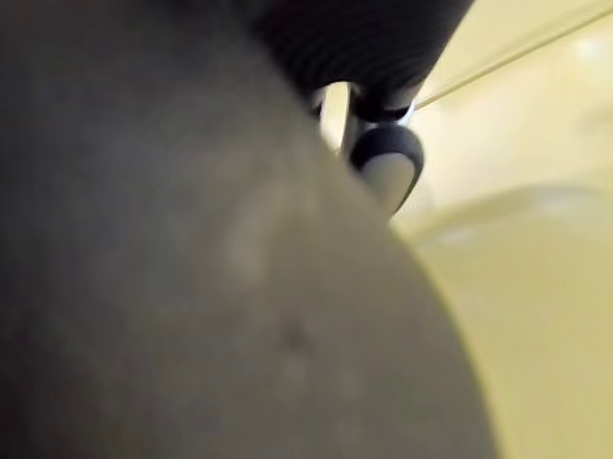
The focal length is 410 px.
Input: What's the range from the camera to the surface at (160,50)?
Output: 6.4 cm
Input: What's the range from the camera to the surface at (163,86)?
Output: 6.3 cm
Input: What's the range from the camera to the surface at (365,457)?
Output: 7.0 cm
